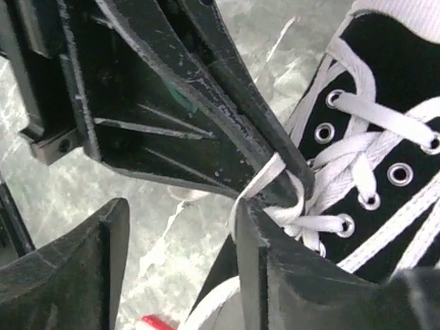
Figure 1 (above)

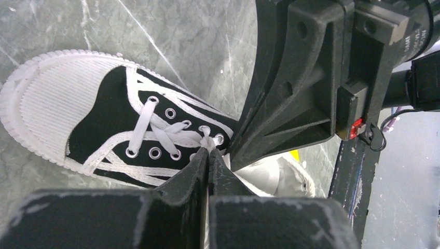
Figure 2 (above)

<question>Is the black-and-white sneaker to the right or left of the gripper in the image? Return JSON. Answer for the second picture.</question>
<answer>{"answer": "left"}</answer>
